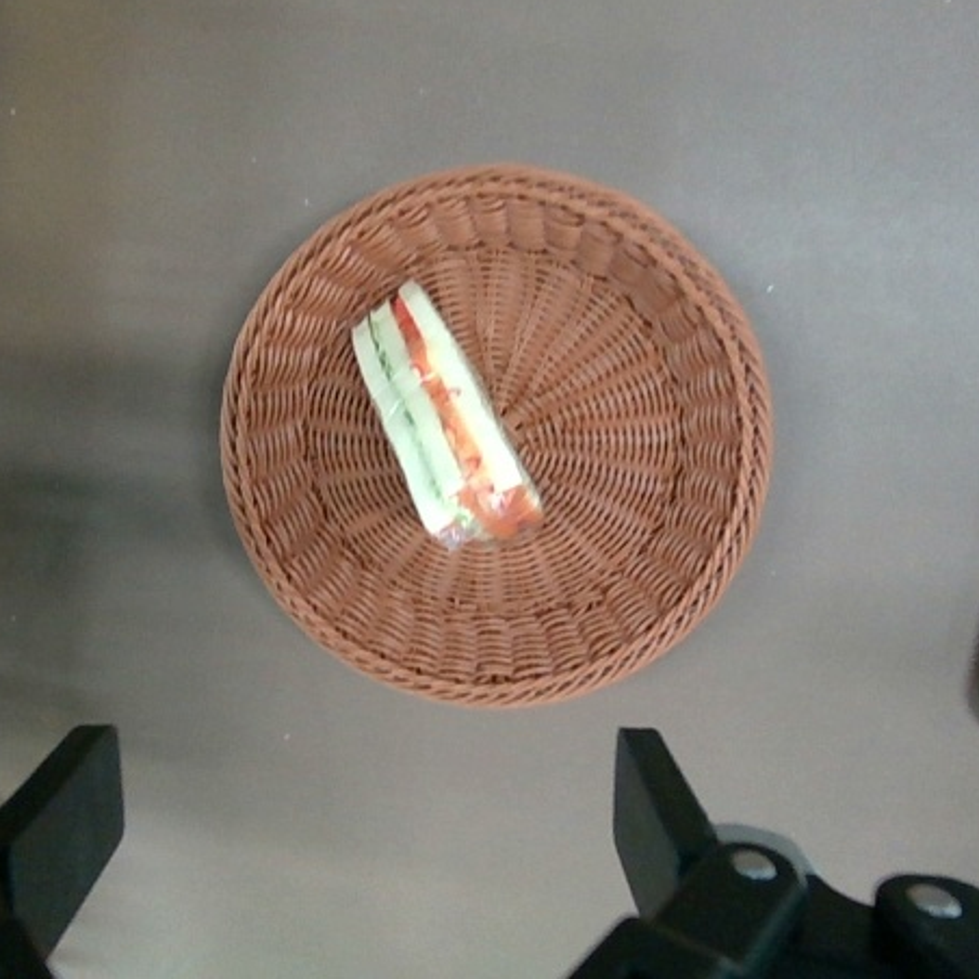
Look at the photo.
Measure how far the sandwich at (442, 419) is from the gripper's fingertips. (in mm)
about 254 millimetres

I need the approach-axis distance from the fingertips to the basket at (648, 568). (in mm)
about 316 millimetres

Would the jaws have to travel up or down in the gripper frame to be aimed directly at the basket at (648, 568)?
down

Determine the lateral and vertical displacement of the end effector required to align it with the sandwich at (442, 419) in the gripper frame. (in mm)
right: 16 millimetres, up: 36 millimetres

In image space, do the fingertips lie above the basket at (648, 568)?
no

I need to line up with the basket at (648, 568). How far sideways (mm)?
right: 136 millimetres

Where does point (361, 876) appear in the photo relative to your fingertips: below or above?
below

